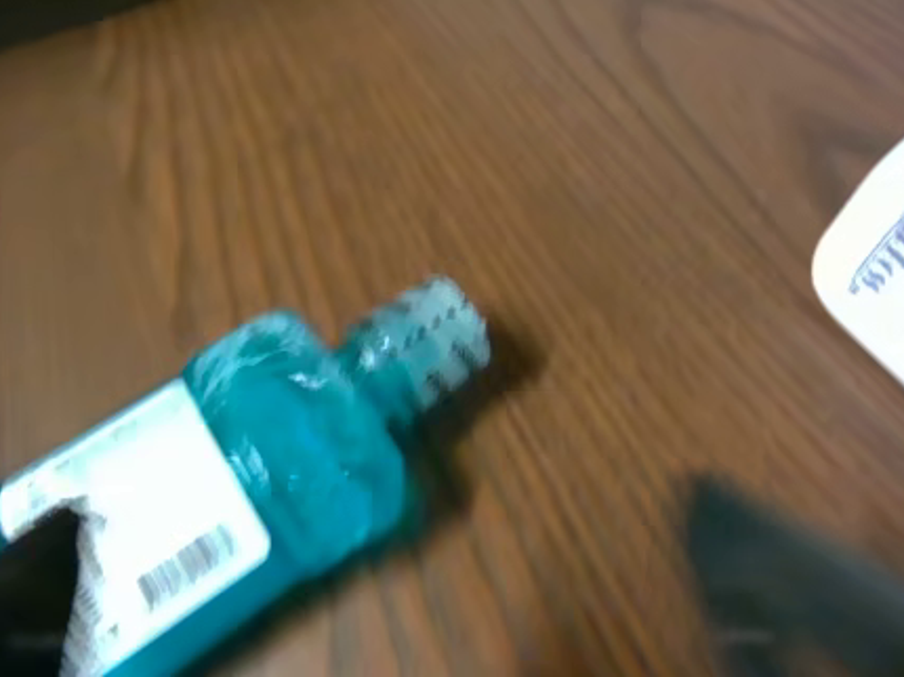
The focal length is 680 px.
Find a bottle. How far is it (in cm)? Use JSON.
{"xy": [238, 480], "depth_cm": 16.6}
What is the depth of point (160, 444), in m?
0.175
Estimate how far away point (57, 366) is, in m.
0.244
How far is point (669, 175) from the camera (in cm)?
25.5
